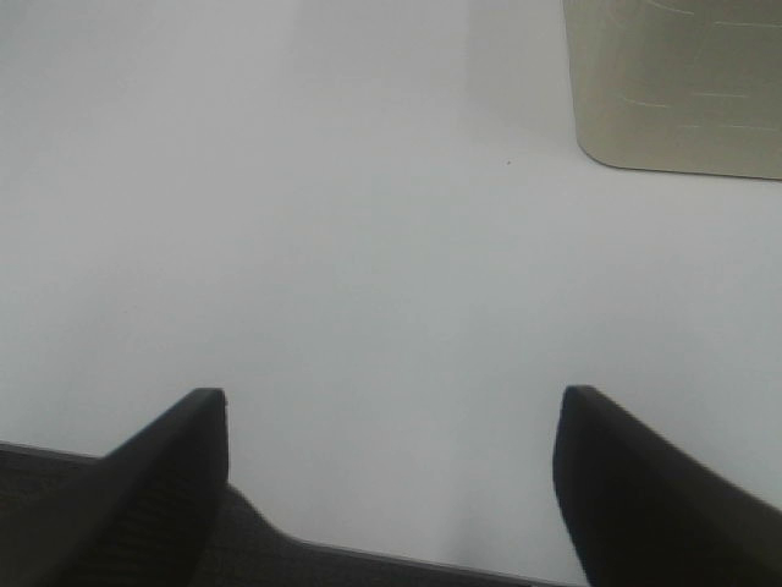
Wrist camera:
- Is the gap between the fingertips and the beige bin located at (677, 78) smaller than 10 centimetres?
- no
